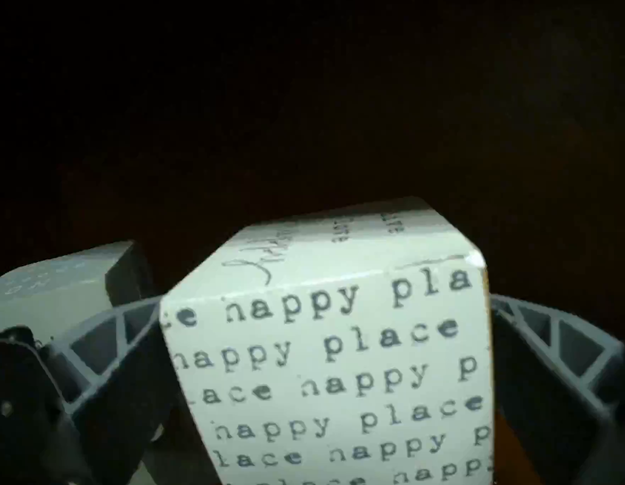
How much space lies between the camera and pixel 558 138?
0.224 metres

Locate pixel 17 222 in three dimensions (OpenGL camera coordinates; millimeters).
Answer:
(-405, 19, -436)

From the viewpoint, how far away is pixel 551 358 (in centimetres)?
6.6

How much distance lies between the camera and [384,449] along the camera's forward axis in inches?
3.19

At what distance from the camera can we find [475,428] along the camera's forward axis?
0.254 feet

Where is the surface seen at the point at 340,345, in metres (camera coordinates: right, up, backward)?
(0.006, -0.022, -0.076)

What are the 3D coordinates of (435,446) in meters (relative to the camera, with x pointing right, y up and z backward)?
(0.029, -0.049, -0.079)

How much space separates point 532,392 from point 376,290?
0.043 meters

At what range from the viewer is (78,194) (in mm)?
477

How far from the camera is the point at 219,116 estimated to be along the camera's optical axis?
0.336 meters

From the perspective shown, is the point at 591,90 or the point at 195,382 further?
the point at 591,90

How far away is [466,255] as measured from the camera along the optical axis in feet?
0.231

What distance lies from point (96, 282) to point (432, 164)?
23.9cm

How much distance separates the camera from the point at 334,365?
0.254 ft

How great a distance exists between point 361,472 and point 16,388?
7.5 centimetres

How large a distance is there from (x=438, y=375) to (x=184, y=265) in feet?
1.284

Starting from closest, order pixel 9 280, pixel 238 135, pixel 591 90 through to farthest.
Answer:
pixel 9 280 < pixel 591 90 < pixel 238 135

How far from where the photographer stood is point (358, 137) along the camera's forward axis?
287 millimetres

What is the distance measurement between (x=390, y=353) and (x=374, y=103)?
24.2 cm

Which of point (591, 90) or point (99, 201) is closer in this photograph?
point (591, 90)

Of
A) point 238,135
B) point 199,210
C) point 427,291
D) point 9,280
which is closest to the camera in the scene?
point 427,291

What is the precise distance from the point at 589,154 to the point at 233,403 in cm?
27.7

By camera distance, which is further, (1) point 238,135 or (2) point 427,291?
(1) point 238,135
